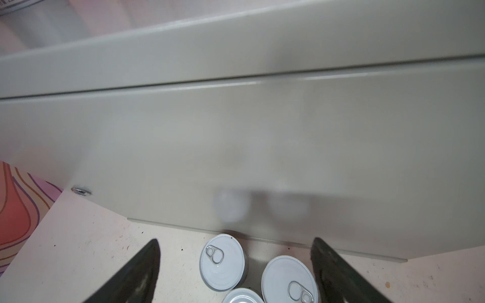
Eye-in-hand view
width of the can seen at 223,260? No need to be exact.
77mm
